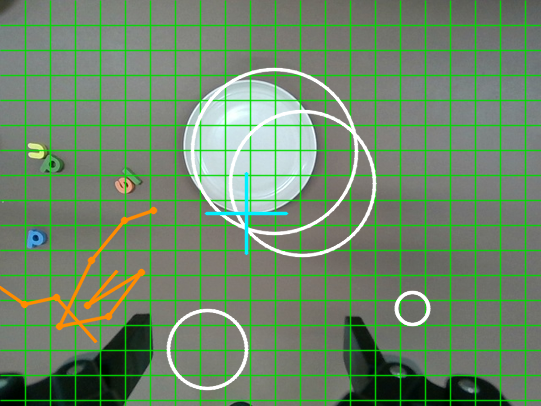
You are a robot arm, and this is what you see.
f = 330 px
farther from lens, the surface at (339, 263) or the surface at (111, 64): The surface at (339, 263).
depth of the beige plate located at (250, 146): 508 millimetres.
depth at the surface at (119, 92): 490 millimetres.
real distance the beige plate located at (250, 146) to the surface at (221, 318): 311 millimetres.
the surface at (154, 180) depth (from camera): 525 millimetres.
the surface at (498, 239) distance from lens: 554 millimetres.
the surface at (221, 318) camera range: 589 millimetres.
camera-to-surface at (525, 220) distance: 546 millimetres.
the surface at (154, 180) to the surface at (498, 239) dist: 583 millimetres.
